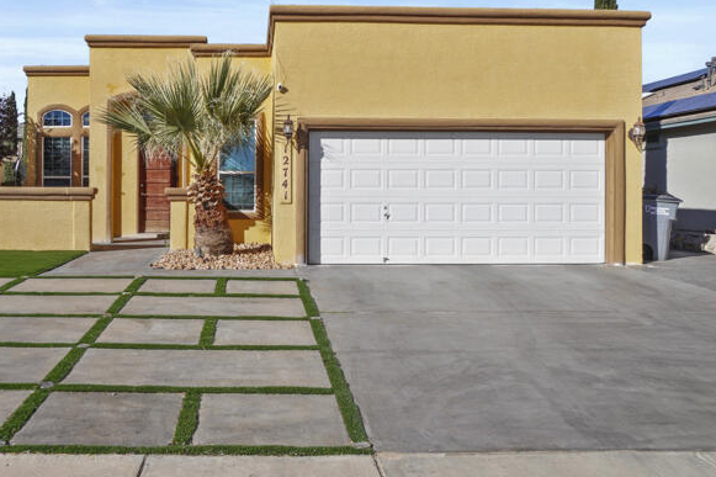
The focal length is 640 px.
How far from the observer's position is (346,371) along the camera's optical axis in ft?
19.8

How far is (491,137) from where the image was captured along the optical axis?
12.1 metres

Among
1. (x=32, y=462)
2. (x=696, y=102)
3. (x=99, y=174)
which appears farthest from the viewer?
(x=696, y=102)

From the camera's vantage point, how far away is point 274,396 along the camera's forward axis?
529cm

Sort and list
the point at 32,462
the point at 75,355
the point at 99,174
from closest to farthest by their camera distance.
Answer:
the point at 32,462
the point at 75,355
the point at 99,174

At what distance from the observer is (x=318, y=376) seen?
5835 mm

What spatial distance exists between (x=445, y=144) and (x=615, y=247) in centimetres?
363

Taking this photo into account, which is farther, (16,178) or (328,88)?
(16,178)

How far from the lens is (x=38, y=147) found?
1663 cm

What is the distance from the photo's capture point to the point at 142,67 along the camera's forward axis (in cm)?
1441

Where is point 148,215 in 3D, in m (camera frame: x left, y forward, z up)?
(5.22, 15.36, 0.58)

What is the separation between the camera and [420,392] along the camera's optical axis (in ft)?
18.4

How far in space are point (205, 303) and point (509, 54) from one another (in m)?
7.31

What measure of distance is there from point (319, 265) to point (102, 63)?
7.49 metres

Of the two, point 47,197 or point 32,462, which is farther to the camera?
point 47,197

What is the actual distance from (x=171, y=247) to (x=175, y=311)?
468 centimetres

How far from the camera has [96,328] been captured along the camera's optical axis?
22.7 feet

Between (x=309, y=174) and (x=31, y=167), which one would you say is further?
(x=31, y=167)

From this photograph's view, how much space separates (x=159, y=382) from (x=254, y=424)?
1184 millimetres

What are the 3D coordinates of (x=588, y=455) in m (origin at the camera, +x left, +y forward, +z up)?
(-1.47, 4.57, -1.40)

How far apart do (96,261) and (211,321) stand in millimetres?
5112

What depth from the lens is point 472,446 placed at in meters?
4.61

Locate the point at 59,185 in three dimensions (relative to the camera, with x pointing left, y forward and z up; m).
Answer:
(8.48, 17.14, 1.49)
